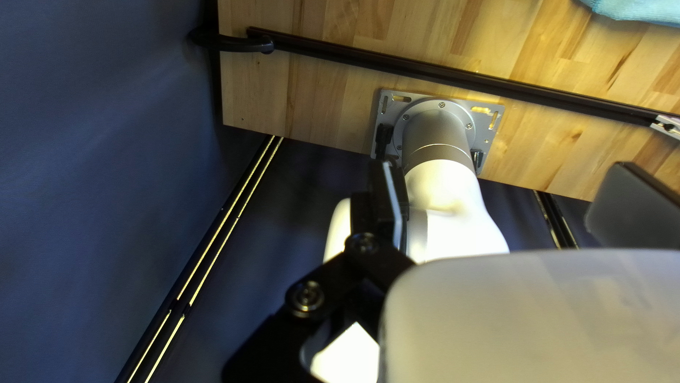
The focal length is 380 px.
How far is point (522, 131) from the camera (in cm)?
56.7
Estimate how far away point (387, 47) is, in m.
0.527
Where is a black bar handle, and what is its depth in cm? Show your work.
Position in the image: (206, 37)
Endpoints: (188, 35), (274, 47)
Span in pixels = √((274 - 188)² + (47 - 35)²) = 87 px
Real span ≈ 11.9 cm
Distance from the camera = focal length × real span / span in pixels = 380 × 11.9 / 87 = 52.0 cm
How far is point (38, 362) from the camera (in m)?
0.378
